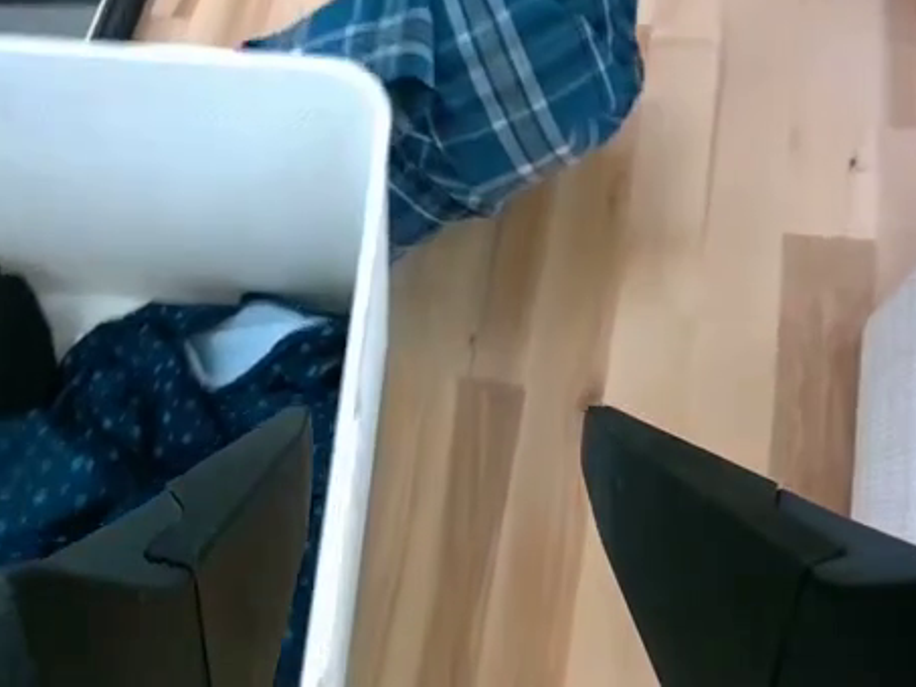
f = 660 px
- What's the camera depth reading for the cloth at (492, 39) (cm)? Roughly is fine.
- The photo places the cloth at (492, 39) at a depth of 29 cm.
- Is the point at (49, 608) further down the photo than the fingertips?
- Yes.
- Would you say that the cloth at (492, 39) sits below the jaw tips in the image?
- No.
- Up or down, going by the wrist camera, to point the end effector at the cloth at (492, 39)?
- To aim directly at the cloth at (492, 39), the end effector must shift, in its own camera frame, up.
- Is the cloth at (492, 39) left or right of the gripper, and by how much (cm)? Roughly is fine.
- For the fingers to line up with the cloth at (492, 39), the hand should shift 4 cm right.
